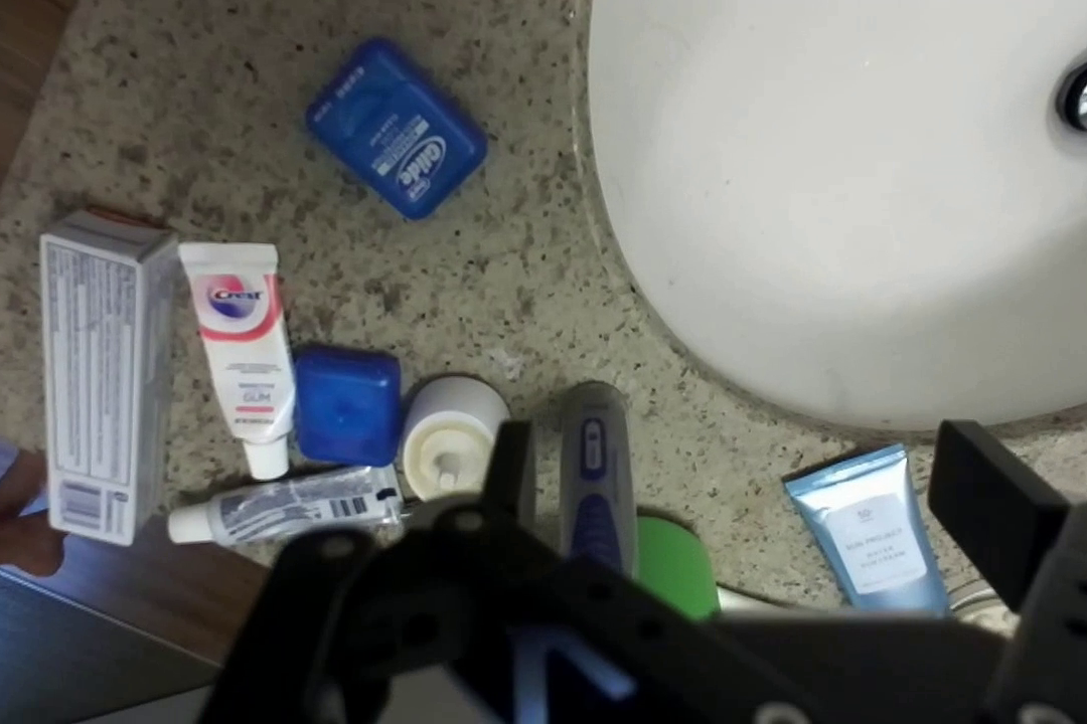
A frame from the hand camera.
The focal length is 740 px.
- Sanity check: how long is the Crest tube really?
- 4.0 inches.
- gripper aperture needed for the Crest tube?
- 1.4 inches.
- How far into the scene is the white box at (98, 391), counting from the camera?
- 11.1 inches.
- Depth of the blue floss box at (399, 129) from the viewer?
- 9.8 inches.
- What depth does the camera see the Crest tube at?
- 11.8 inches.
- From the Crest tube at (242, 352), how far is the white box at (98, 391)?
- 2.1 inches.
